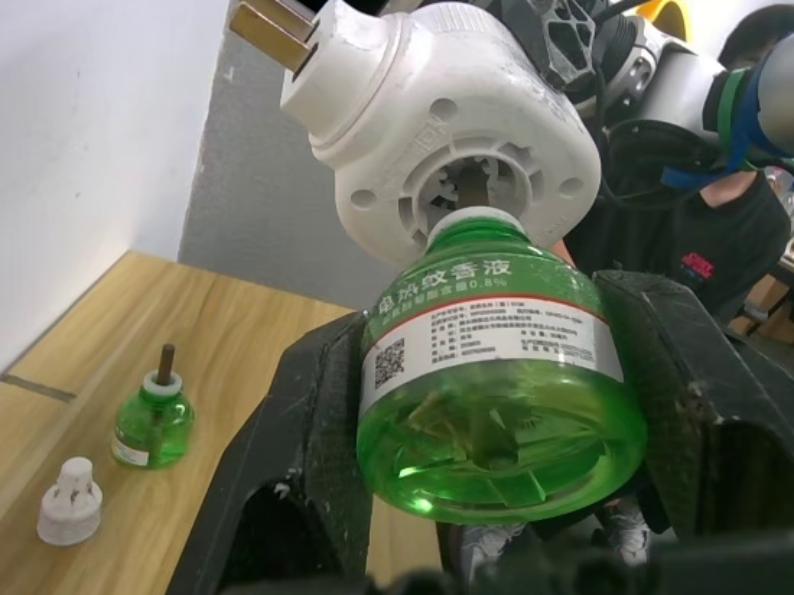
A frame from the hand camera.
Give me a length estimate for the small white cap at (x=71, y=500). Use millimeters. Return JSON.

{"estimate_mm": 41}

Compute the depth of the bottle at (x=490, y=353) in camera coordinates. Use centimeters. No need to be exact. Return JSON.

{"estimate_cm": 7}

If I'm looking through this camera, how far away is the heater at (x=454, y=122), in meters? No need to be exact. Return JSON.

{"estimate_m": 0.11}

